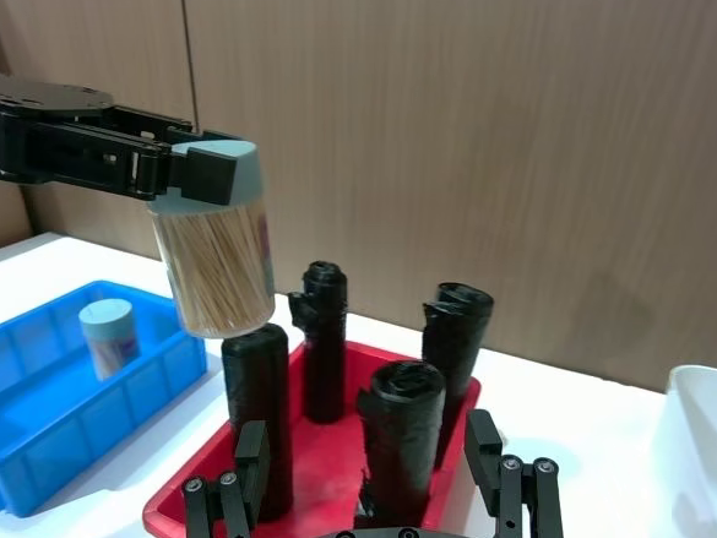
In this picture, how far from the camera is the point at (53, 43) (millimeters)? I'd say 708 millimeters.
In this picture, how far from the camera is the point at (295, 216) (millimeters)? I'd say 652 millimeters.
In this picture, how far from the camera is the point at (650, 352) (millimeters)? I'd say 525 millimeters.
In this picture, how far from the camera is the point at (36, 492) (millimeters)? I'd say 369 millimeters.
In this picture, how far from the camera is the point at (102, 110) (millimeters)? I'd say 184 millimeters.
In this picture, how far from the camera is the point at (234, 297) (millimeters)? I'd say 210 millimeters.
